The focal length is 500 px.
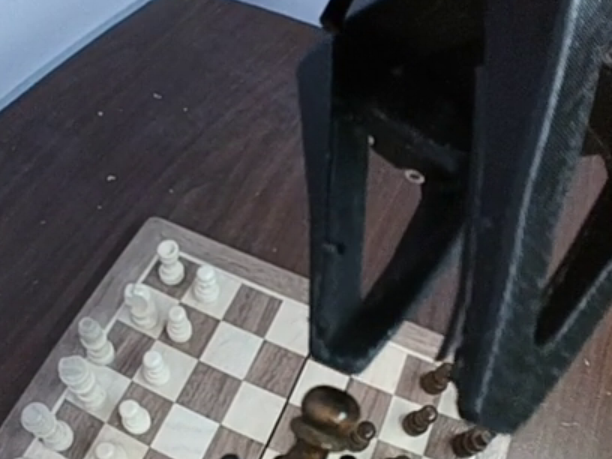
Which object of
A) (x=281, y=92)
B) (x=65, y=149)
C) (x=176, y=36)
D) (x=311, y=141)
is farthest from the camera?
(x=176, y=36)

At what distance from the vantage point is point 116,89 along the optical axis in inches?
18.48

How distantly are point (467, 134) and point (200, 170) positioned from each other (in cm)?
31.8

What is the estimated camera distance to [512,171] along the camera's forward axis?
2.66 inches

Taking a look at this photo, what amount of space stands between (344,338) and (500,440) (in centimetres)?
24.0

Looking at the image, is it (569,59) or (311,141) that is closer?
(569,59)

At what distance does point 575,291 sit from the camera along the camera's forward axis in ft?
0.268

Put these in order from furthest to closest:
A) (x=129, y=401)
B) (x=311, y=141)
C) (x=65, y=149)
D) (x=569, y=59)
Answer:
(x=65, y=149) → (x=129, y=401) → (x=311, y=141) → (x=569, y=59)

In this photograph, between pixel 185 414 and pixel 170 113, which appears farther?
pixel 170 113

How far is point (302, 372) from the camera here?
30.0cm

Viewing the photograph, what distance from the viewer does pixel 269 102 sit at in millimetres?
484

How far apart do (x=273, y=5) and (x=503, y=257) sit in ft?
2.149

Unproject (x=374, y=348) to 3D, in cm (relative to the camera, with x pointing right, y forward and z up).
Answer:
(1.6, 11.4, -2.7)

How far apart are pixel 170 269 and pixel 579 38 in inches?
11.41

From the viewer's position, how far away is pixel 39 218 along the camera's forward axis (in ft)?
1.202

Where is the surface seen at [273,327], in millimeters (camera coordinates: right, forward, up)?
(-20, 315, -62)

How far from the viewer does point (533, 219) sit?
0.222 ft

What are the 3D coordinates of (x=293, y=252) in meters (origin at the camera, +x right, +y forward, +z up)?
(-0.010, 0.383, -0.018)

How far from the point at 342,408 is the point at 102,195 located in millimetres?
352

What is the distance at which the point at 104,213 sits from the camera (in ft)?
1.241

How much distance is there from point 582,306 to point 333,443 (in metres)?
0.050

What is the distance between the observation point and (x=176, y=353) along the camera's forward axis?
0.968 feet

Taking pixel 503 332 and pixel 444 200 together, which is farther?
pixel 444 200
